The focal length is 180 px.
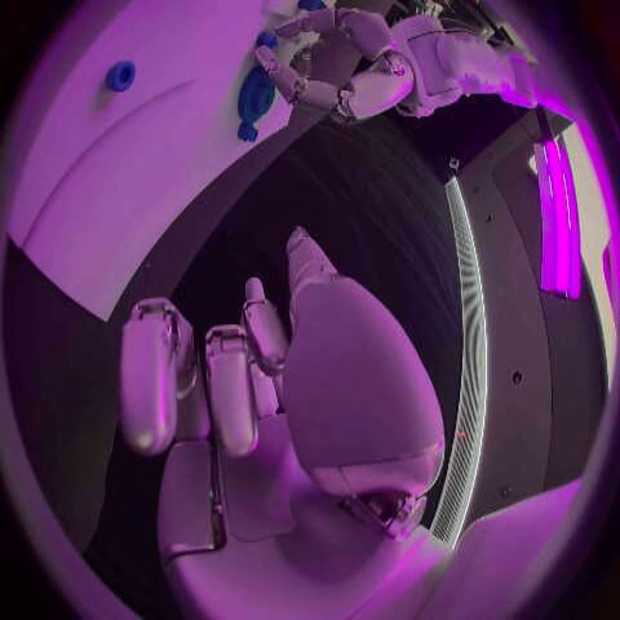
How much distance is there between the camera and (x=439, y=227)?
1.522 metres

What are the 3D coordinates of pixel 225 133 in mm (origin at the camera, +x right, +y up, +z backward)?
(-91, 161, -147)

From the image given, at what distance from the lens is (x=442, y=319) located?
119.0 cm

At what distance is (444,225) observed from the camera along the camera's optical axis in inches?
64.62

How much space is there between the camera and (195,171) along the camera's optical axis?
0.143 meters

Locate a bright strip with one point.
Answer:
(562,218)

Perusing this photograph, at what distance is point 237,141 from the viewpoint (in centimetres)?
17.6

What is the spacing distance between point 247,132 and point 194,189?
0.086m

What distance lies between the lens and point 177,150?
104 millimetres

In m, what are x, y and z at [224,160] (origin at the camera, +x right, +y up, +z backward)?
(-0.104, 0.152, -0.178)

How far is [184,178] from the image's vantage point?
13.2 cm

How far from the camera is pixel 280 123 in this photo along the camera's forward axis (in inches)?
9.83
